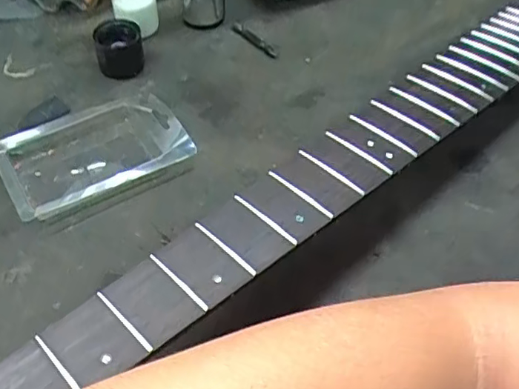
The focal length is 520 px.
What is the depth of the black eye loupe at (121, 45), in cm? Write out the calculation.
Endpoints: (118, 18), (118, 79)
Physical size ≈ 5.3 cm
Apparent size = 79 − 18 = 61 px
Distance = focal length × physical size ÷ apparent size = 520 × 5.3 ÷ 61 = 45.2 cm
